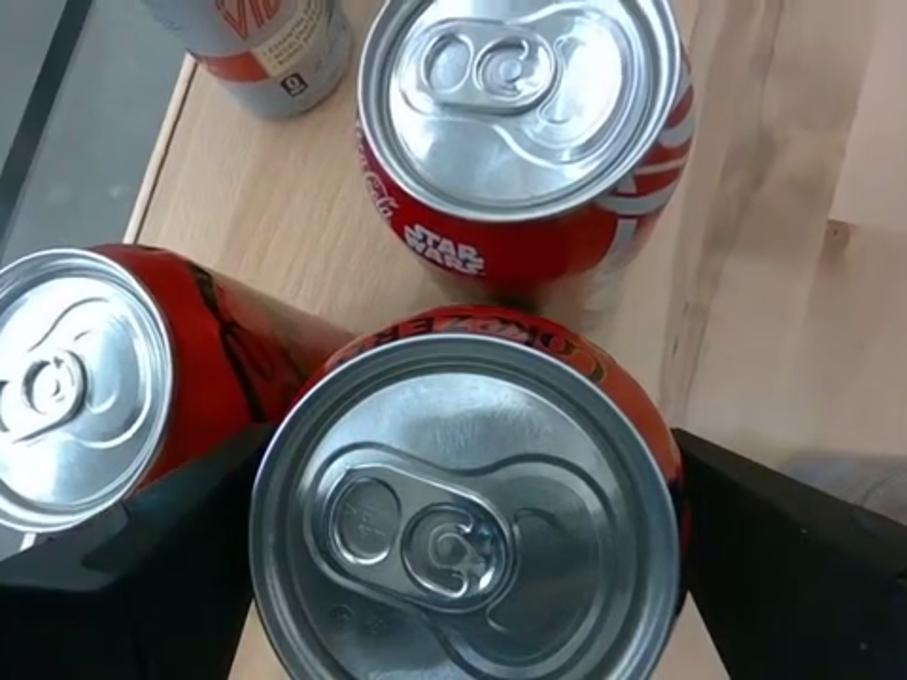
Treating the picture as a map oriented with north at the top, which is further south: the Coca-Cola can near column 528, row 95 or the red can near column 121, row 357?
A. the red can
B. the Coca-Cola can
A
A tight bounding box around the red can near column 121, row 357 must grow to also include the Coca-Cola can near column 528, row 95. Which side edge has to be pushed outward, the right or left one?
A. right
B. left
A
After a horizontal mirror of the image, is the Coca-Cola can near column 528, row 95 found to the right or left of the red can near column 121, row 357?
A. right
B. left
B
